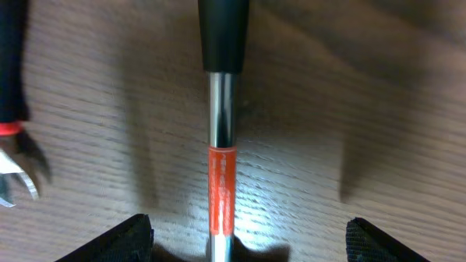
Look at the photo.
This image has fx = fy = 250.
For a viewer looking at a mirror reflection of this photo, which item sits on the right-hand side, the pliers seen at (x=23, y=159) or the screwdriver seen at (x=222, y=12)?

the pliers

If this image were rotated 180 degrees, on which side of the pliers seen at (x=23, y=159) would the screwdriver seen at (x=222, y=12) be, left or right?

left

